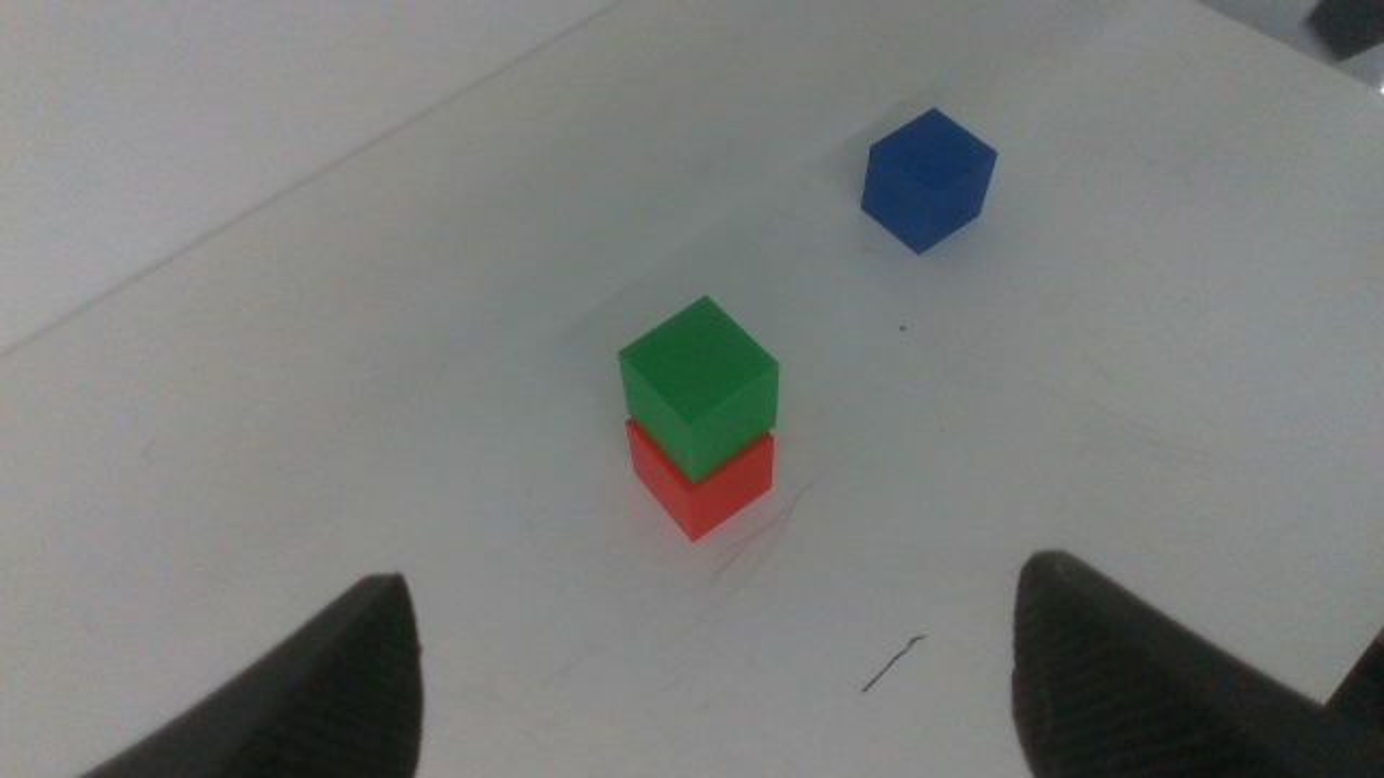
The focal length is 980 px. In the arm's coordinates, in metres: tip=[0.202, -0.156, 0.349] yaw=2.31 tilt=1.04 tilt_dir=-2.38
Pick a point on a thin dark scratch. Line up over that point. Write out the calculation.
Thin dark scratch: at (900, 653)
Going straight down, the gripper lands: below the picture
Offset right in the picture ≈ 0.070 m
Offset up in the picture ≈ 0.126 m
Picture right, in the arm's axes = (cos(yaw), sin(yaw)) = (cos(2.31), sin(2.31)) = (-0.674, 0.739)
Picture up, in the arm's axes = (-sin(yaw), cos(yaw)) = (-0.739, -0.674)
Move = offset right * picture right + offset up * picture up = 0.070 * (-0.674, 0.739) + 0.126 * (-0.739, -0.674) = (-0.140, -0.033) m
Target = tip + move = (0.202, -0.156) + (-0.140, -0.033) = (0.062, -0.189) m
Length of the move = sqrt((-0.140)^2 + (-0.033)^2) = 0.144 m
Lined up before moving (within 0.02 m)? 0.144 >= 0.02, so no
